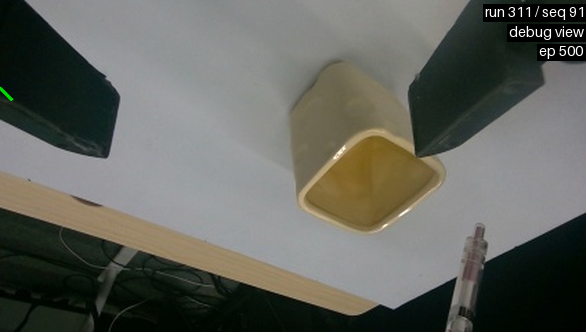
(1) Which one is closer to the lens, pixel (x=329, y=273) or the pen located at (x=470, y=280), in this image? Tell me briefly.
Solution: Should be the pen located at (x=470, y=280).
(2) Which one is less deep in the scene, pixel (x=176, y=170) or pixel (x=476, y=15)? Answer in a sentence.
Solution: Pixel (x=476, y=15) sits closer.
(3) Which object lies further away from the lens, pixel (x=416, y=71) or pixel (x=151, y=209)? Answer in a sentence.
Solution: Pixel (x=151, y=209) is deeper.
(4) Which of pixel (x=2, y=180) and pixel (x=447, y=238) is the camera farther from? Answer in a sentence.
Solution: Pixel (x=447, y=238) is the farther one.
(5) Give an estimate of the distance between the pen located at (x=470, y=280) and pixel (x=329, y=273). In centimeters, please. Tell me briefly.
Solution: Roughly 32.6 cm.
